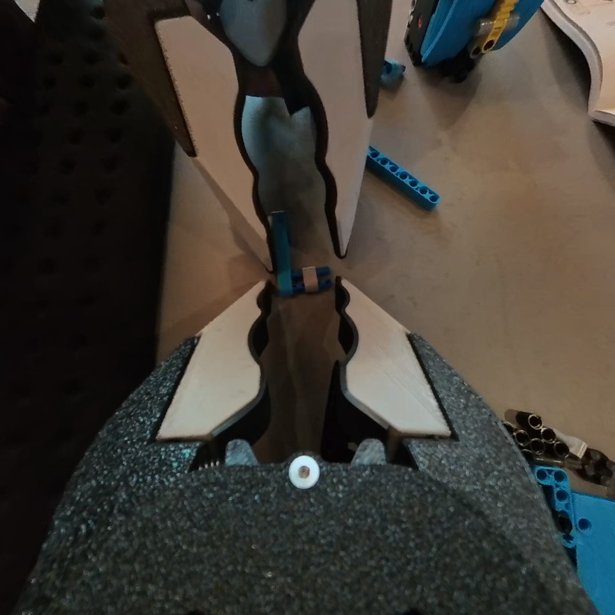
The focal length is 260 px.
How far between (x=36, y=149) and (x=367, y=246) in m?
0.211

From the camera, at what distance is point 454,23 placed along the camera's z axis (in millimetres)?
156

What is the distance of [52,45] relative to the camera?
0.177m

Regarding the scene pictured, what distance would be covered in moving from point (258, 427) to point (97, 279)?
12.8cm

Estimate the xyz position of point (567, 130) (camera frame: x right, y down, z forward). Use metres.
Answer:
(0.182, -0.124, 0.180)

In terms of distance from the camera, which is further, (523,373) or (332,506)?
(523,373)

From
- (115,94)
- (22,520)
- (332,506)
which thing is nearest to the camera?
(332,506)

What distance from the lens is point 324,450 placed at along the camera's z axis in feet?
0.441

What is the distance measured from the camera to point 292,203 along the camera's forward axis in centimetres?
17.1

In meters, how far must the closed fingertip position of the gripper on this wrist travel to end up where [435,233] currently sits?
0.089

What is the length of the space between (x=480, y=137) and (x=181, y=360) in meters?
0.233

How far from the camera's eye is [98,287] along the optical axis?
13.8cm

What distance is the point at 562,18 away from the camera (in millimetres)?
194

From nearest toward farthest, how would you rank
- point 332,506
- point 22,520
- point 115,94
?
point 332,506, point 22,520, point 115,94

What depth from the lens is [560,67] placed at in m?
0.194

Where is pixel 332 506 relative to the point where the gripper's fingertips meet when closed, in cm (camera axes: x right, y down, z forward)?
(0.5, 5.1, -10.6)

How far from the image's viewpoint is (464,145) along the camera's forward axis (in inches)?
7.06

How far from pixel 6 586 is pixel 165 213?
0.188 metres

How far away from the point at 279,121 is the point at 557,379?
23.8cm

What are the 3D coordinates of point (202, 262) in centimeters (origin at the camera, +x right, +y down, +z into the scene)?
(-6.6, -2.8, 16.2)

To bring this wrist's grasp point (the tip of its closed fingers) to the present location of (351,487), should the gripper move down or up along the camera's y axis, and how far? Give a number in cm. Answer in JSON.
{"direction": "down", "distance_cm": 5.0}

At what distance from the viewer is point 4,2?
0.170 m

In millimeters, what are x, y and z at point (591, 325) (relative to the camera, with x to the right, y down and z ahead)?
(162, 11, 148)

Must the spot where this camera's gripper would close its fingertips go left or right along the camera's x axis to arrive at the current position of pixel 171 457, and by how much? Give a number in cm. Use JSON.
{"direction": "left", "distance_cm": 3.0}

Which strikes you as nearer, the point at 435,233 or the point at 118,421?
the point at 118,421

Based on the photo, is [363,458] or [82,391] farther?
[82,391]

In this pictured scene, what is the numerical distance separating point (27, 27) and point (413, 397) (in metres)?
0.336
